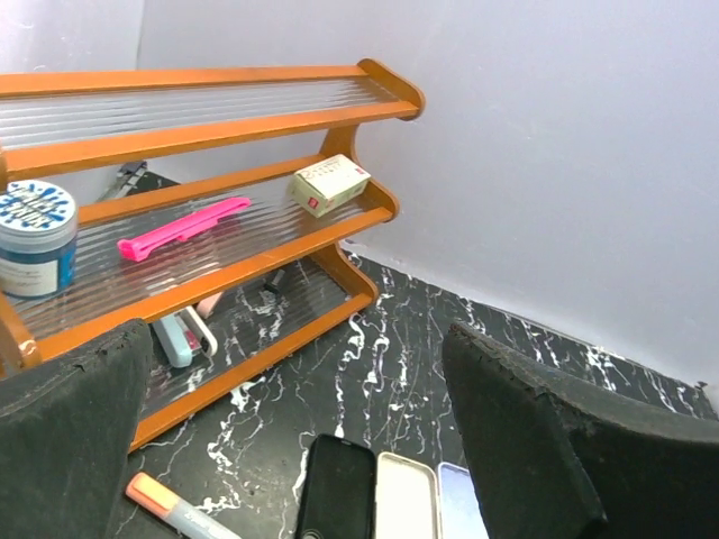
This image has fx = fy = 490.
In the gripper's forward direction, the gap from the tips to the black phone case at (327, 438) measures 130 mm.
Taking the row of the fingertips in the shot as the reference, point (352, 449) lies below it.
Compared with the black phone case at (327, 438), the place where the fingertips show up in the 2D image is higher.
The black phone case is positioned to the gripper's right.
